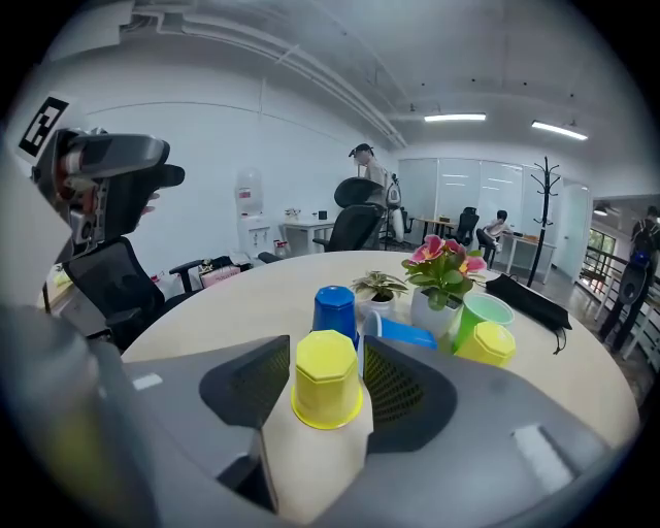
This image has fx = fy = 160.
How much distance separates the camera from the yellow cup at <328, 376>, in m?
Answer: around 0.09 metres
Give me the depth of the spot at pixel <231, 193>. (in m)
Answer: around 1.45 metres
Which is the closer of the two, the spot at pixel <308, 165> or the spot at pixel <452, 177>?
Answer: the spot at pixel <308, 165>
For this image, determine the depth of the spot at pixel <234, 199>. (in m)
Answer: around 1.49 metres
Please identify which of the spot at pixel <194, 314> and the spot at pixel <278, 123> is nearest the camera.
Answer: the spot at pixel <194, 314>
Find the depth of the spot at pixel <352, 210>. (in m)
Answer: around 0.61 metres
